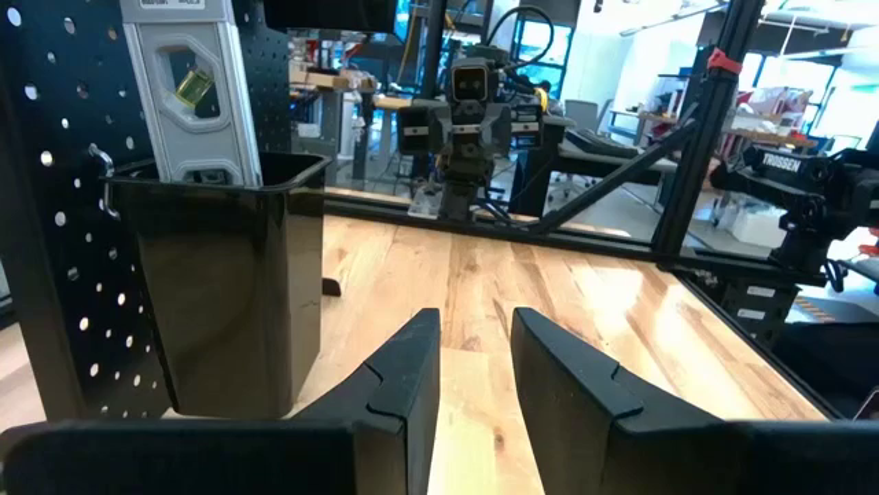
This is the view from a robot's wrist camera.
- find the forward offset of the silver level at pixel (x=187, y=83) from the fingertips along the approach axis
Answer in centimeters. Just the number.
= 12.0
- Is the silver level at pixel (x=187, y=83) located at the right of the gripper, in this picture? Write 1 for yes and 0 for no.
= 0
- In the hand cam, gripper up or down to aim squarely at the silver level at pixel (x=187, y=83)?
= up
